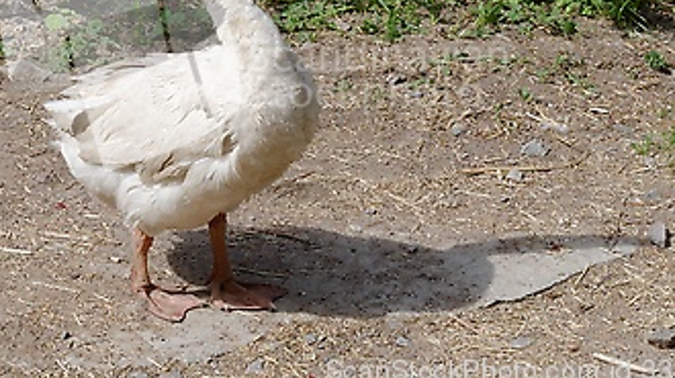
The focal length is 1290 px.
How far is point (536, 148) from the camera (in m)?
4.762
